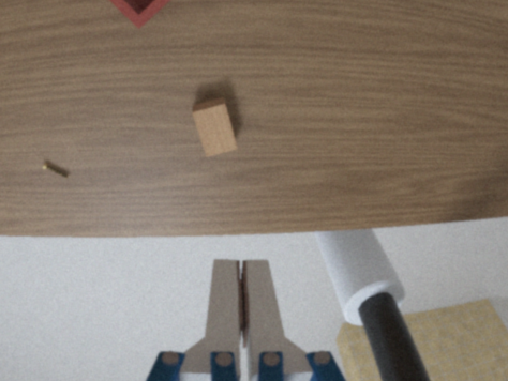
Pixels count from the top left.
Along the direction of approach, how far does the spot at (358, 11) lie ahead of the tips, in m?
I'd say 0.214 m.

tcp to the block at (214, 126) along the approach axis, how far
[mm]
Roughly 192 mm.

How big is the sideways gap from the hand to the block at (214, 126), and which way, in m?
0.012 m to the left, more or less.

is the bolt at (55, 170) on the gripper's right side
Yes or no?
no

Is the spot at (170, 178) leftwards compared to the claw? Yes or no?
yes

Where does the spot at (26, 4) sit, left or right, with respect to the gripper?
Left, judging by the image.

